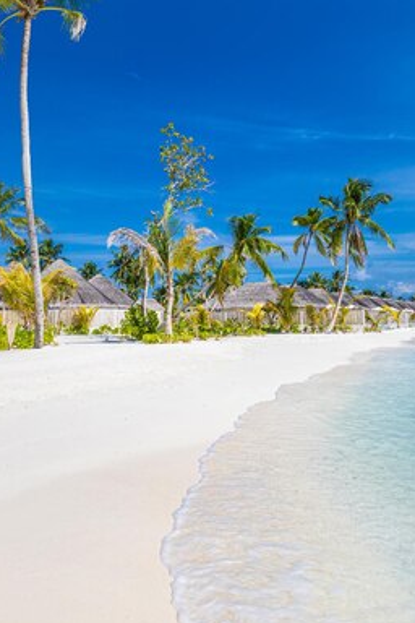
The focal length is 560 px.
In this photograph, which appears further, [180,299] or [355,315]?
[355,315]

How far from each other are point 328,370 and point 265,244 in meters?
12.9

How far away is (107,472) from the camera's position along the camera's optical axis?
14.8ft

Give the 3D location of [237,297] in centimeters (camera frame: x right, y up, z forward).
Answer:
(215, 111, 4143)

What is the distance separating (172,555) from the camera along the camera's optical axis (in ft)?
10.1

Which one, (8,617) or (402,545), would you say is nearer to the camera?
(8,617)

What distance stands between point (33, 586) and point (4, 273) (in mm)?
15377

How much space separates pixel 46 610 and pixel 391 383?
1146cm

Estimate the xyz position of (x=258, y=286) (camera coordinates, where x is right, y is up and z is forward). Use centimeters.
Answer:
(383, 202, 4303)

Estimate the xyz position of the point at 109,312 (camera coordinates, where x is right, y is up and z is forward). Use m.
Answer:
(-5.45, 0.01, 30.83)

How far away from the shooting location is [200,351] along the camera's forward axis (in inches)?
613

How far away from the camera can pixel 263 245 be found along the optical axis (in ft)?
89.8

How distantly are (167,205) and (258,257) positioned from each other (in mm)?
8130

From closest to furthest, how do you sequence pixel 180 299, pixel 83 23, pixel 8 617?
pixel 8 617 → pixel 83 23 → pixel 180 299

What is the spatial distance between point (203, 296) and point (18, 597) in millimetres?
24109

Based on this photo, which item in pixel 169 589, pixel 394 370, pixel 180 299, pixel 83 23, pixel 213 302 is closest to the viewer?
pixel 169 589

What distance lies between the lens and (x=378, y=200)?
3474cm

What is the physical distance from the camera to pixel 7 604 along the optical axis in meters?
2.39

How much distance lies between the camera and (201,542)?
10.8 ft

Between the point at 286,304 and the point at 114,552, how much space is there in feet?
92.8

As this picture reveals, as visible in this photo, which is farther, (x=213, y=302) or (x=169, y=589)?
(x=213, y=302)

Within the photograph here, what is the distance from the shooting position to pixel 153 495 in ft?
13.2

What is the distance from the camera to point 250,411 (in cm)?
813
